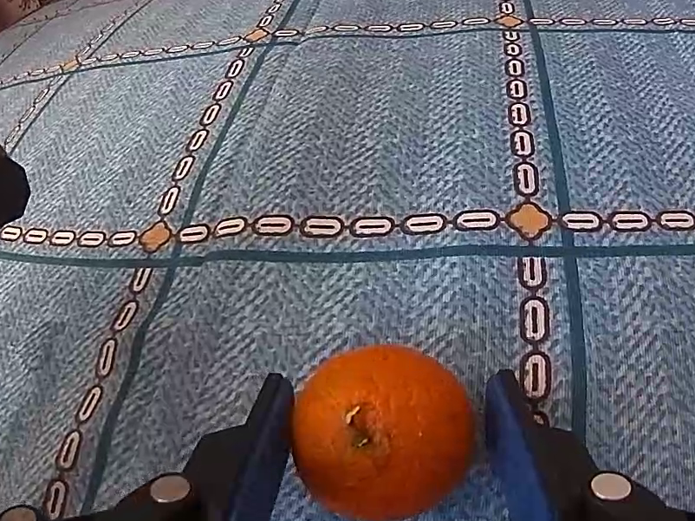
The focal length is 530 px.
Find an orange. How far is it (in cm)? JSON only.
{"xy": [383, 422], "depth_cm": 9.6}
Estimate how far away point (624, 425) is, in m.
0.12
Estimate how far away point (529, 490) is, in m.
0.08
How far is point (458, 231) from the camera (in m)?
0.16
